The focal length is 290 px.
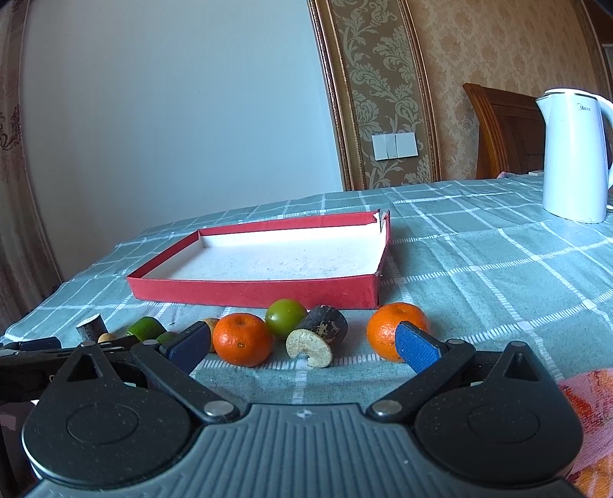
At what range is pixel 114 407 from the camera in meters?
0.046

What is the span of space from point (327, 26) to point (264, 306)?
37.66 inches

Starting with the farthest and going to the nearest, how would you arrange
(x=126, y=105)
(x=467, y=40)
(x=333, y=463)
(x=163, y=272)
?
(x=467, y=40)
(x=126, y=105)
(x=163, y=272)
(x=333, y=463)

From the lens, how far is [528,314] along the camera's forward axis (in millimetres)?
186

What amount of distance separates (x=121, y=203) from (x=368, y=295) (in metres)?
1.014

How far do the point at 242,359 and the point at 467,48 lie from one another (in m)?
1.460

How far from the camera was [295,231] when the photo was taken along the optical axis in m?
0.441

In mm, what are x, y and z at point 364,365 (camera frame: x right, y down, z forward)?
(43, 77, 188)

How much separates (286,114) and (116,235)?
775 millimetres

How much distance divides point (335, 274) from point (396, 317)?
0.483ft

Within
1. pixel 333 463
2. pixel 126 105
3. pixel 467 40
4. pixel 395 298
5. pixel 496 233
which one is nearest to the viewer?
pixel 333 463

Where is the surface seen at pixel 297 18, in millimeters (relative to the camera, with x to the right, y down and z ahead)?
(-22, -832, 748)

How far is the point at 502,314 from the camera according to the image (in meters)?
0.197

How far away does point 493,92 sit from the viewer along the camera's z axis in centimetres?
92.5

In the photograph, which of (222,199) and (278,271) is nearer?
(278,271)

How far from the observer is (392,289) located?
27.3 centimetres

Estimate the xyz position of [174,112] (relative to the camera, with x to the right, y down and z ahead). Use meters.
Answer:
(-0.448, -0.499, 0.839)

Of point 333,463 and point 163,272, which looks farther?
point 163,272

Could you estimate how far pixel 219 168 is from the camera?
0.929m

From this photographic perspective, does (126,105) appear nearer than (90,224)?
Yes

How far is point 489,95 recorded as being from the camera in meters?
0.915

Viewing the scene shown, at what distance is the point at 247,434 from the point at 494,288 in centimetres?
27.2

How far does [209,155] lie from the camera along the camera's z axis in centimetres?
90.8
